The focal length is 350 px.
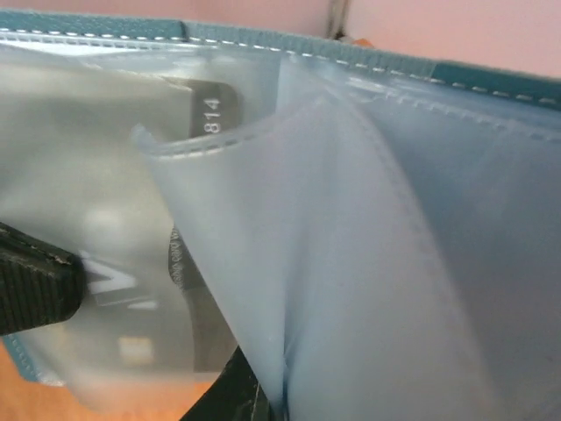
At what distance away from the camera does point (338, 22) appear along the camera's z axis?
66.5cm

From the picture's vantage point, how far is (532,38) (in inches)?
16.42

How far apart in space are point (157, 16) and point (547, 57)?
0.512 meters

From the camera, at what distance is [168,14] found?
1.625 ft

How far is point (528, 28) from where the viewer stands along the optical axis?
0.416m

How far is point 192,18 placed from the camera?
521mm

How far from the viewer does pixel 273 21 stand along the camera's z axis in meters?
0.604

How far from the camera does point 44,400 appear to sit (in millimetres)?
330

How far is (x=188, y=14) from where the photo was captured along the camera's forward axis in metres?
0.513

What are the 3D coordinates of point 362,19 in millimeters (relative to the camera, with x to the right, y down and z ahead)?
(156, -348, 633)

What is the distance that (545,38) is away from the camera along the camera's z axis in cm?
40.6

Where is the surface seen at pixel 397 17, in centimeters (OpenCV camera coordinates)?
(19.9, -31.6, 56.7)

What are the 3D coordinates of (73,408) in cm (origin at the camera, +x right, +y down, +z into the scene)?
(-19.7, 19.2, 32.8)
